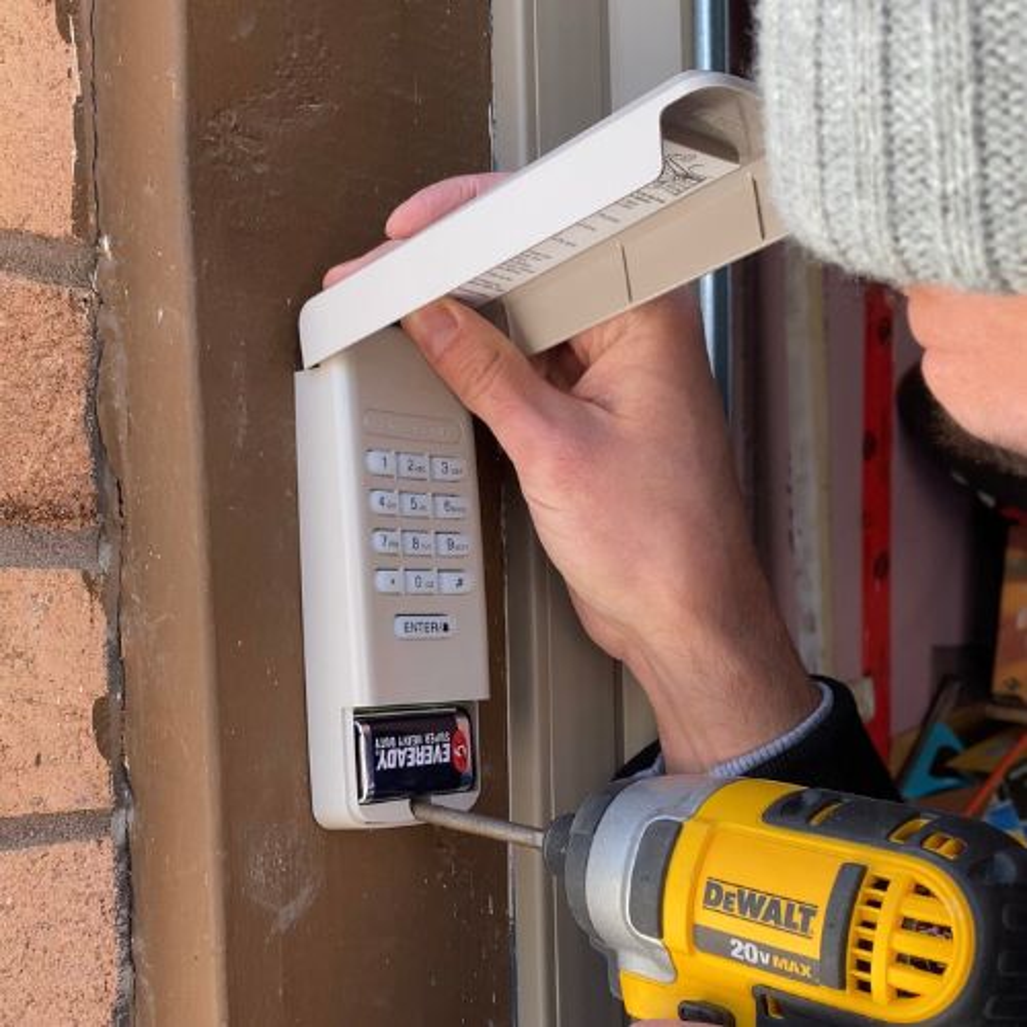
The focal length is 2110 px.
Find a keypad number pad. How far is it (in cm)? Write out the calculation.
Pixel: (417, 522)
Opposite edges: (407, 452), (430, 594)
Span in pixels = √((430 - 407)² + (594 - 452)²) = 144 px
Physical span ≈ 3.3 cm
Depth = focal length × physical span / span in pixels = 2110 × 3.3 / 144 = 48.4 cm
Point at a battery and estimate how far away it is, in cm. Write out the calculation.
Pixel: (413, 752)
Opposite edges: (358, 761), (473, 744)
Span in pixels = √((473 - 358)² + (761 - 744)²) = 116 px
Physical span ≈ 2.6 cm
Depth = focal length × physical span / span in pixels = 2110 × 2.6 / 116 = 47.3 cm
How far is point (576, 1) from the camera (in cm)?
52.0
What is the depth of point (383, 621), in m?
0.471
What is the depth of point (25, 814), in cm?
45.9
